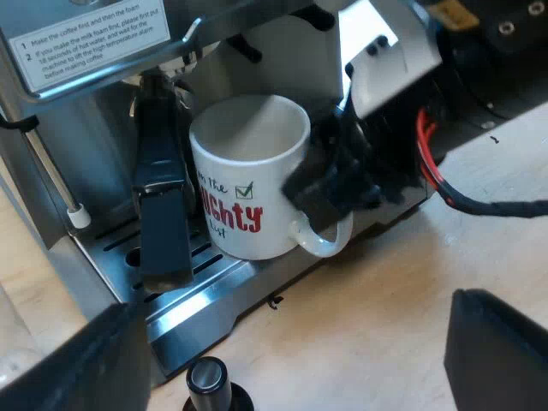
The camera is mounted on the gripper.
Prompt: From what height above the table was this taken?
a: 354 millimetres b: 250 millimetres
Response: a

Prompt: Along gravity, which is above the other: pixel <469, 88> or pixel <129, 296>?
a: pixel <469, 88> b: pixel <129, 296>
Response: a

